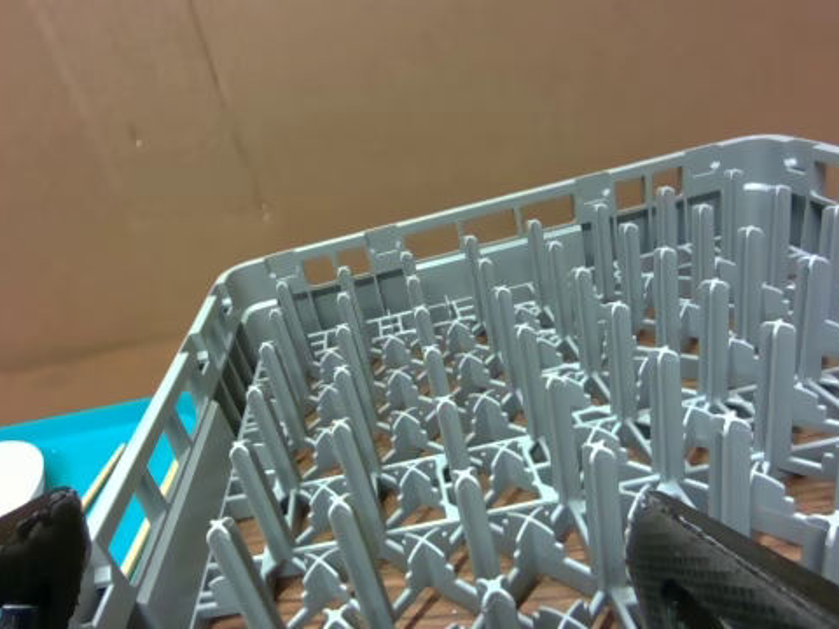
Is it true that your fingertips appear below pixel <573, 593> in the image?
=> No.
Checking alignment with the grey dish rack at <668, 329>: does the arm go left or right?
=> The grey dish rack at <668, 329>? right.
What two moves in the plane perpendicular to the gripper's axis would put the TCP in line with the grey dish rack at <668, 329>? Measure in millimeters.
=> Go 211 millimeters right and 99 millimeters down.
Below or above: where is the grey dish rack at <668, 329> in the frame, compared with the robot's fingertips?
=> The grey dish rack at <668, 329> appears above the robot's fingertips in the frame.
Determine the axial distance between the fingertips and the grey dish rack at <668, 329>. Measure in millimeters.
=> The grey dish rack at <668, 329>: 274 millimeters.
